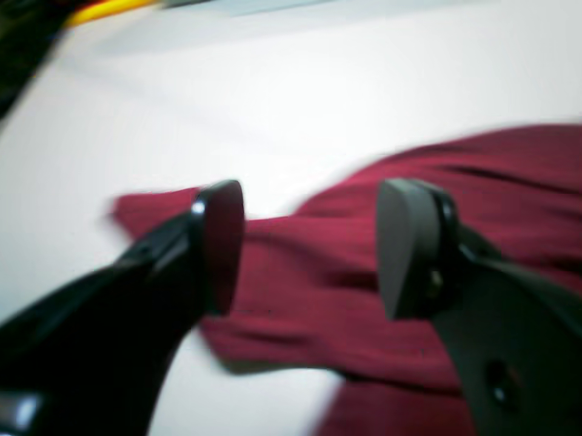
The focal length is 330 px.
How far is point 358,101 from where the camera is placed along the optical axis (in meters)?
0.317

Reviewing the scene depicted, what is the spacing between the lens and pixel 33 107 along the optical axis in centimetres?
44.9

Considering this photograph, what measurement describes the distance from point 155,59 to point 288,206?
0.328 metres

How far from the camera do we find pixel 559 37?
309 millimetres

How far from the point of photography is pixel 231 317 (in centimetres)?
22.7

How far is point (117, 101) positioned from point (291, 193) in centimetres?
28.1

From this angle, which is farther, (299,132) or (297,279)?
(299,132)

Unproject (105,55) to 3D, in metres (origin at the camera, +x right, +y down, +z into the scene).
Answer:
(-0.262, -0.231, 0.487)

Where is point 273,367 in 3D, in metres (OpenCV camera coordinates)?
(-0.011, 0.093, 0.204)

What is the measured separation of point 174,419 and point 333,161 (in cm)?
21.5

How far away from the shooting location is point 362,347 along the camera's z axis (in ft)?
0.651

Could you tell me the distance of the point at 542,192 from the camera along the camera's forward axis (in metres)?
0.223

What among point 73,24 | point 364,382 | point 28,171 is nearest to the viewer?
point 364,382

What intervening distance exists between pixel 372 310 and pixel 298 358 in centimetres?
5.5

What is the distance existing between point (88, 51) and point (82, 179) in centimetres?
27.4

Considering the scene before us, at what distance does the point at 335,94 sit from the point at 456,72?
0.118 metres

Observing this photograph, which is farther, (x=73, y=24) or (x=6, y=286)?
(x=73, y=24)

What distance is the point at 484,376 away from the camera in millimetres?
69

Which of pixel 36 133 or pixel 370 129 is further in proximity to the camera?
pixel 36 133

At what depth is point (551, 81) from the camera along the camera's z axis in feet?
0.915

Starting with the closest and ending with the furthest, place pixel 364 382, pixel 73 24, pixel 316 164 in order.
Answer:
pixel 364 382
pixel 316 164
pixel 73 24

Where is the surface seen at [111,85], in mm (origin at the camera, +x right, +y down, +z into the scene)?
(-230, -171, 441)

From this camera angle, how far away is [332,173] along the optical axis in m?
0.275
